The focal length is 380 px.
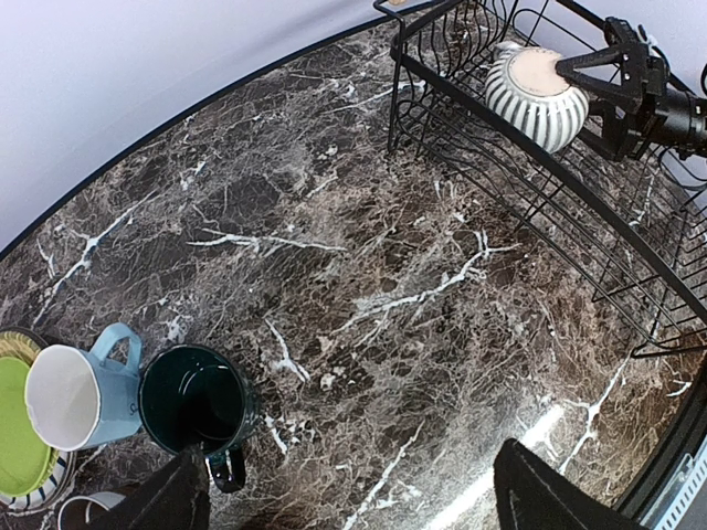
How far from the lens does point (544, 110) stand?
26.3 centimetres

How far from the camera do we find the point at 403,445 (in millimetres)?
322

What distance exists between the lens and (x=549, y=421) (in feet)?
1.076

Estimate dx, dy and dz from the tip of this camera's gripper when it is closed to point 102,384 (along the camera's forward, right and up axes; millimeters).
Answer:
(139, -181, -33)

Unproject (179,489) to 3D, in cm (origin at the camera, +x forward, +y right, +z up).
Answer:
(7.4, -3.9, -5.3)

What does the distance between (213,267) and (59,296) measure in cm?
20.5

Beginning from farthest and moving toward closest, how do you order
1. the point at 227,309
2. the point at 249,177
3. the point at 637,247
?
the point at 249,177, the point at 227,309, the point at 637,247

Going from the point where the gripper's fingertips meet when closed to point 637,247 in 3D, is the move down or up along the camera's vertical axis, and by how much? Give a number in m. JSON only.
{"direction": "up", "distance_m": 0.069}

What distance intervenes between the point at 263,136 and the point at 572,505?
455mm

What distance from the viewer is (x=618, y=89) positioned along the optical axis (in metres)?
0.223

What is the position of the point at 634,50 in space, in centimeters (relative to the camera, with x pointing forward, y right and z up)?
(21.4, 24.2, 18.0)

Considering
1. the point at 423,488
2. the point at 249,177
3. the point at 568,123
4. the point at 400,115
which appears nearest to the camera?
the point at 568,123

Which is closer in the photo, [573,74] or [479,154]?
[573,74]

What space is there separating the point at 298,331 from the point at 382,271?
103 mm

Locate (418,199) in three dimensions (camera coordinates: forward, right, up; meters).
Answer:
(0.410, 0.082, 0.074)

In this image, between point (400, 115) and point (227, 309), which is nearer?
point (227, 309)

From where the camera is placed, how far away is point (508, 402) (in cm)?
33.5

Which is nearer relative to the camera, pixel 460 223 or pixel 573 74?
pixel 573 74

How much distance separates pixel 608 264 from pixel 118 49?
62.6 cm

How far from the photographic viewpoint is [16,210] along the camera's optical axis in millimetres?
370

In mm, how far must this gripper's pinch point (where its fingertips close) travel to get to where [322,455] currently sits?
255

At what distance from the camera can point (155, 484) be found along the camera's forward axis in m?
0.069

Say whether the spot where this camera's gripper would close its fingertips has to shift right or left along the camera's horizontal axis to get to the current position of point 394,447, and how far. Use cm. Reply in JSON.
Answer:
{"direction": "right", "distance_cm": 4.4}

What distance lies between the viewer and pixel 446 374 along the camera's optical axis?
0.345 meters

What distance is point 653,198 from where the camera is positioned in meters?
0.429

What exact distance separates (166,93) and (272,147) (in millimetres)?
172

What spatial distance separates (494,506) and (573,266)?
0.276 metres
